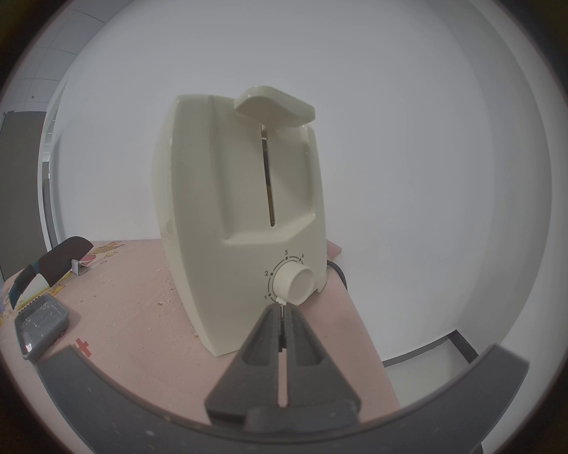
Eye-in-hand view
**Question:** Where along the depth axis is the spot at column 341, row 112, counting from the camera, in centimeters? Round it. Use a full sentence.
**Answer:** The depth of the spot at column 341, row 112 is 29 cm.

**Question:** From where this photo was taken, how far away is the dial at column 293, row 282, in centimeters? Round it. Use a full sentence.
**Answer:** The dial at column 293, row 282 sits 9 cm from the camera.

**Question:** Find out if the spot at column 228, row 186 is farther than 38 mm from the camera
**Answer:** Yes

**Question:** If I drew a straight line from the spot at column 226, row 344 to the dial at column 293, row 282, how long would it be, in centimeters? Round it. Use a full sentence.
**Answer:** The straight-line distance between the spot at column 226, row 344 and the dial at column 293, row 282 is 6 cm.

